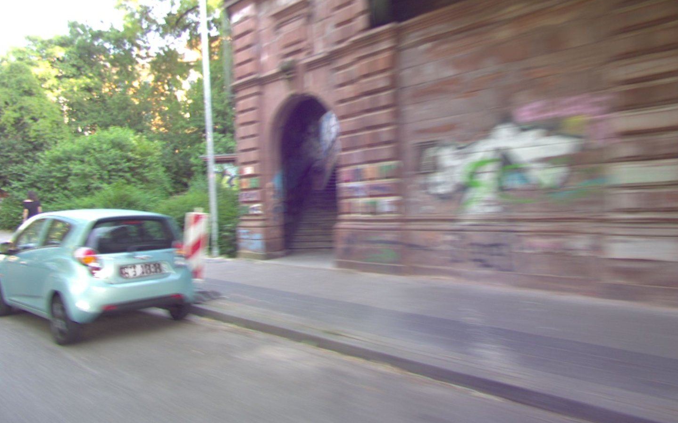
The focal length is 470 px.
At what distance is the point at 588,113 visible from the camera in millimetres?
6124

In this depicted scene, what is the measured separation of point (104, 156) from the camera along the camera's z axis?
19.5m

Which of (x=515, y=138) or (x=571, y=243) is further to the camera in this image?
(x=515, y=138)

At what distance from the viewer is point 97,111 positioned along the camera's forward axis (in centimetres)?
3294

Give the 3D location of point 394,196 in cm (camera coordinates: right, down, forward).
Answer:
(99, -25, 827)

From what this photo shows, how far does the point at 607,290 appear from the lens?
5.96 m

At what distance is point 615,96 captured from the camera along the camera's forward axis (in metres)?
5.81

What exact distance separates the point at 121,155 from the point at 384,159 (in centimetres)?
1571

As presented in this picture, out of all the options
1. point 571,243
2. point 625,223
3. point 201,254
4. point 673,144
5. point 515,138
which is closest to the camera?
point 673,144

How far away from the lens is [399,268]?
816 cm

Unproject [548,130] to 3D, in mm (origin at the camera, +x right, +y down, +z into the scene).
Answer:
(2971, -1108, 6543)

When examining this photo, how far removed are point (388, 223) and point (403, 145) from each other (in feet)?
4.49

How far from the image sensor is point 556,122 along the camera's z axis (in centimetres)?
645

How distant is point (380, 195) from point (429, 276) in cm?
164

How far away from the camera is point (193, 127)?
2515cm

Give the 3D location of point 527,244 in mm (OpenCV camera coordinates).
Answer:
(2731, 462, 6736)

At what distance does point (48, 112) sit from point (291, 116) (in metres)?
17.7

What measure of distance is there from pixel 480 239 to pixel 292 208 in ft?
22.5

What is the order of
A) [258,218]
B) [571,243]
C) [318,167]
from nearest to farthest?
[571,243], [258,218], [318,167]

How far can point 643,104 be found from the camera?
5542mm

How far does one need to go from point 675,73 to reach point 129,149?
66.4ft

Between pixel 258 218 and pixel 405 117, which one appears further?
pixel 258 218
